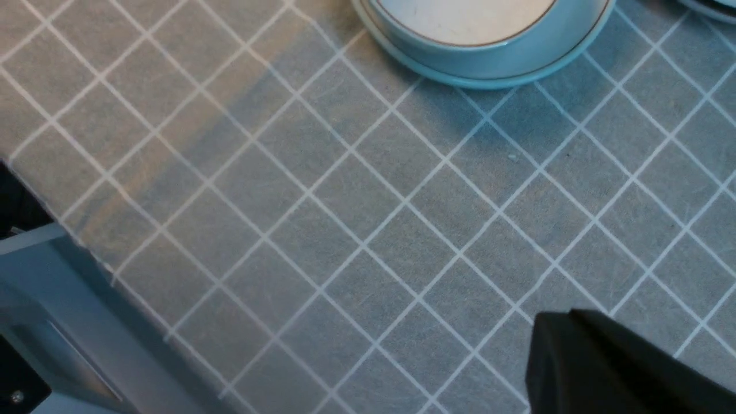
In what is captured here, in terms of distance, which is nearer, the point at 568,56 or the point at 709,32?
the point at 568,56

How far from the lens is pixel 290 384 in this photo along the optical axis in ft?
1.05

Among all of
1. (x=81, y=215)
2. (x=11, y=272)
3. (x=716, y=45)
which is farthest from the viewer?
(x=11, y=272)

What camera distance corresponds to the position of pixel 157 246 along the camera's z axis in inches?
12.70

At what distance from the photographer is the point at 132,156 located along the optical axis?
12.85 inches

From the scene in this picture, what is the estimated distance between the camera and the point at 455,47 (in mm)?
294

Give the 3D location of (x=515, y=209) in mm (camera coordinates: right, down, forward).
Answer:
(90, -5, 341)

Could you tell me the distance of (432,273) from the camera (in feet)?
1.09

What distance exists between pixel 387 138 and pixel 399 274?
88 millimetres

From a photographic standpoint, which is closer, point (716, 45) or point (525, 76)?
point (525, 76)

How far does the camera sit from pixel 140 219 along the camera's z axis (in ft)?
1.06

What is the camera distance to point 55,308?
548 millimetres

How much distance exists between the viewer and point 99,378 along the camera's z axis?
51.2 centimetres

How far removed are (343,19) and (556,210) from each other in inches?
7.37

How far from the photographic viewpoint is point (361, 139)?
13.26 inches

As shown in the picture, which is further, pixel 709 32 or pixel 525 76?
pixel 709 32

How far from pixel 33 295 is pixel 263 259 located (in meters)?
0.37

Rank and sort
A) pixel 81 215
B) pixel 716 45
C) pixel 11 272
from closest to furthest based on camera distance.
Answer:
pixel 81 215 < pixel 716 45 < pixel 11 272

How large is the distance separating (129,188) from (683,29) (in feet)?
1.25

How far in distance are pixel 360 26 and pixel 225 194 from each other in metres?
0.14

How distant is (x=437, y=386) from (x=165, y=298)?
17.6cm

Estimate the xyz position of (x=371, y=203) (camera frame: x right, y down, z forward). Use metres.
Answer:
(-0.005, -0.009, 0.334)

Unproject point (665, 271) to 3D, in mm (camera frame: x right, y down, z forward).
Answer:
(189, 36, 344)
